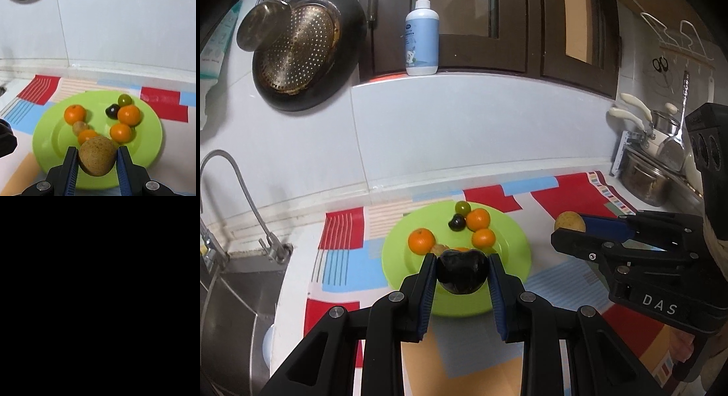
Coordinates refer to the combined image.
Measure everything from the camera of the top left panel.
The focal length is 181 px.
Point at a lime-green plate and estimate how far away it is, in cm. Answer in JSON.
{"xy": [47, 136], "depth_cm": 30.5}
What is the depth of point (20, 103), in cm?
40.0
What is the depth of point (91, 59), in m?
0.418
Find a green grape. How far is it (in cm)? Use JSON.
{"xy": [124, 100], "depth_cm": 32.8}
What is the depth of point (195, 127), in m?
0.298
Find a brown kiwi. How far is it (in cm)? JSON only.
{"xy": [96, 156], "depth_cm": 10.5}
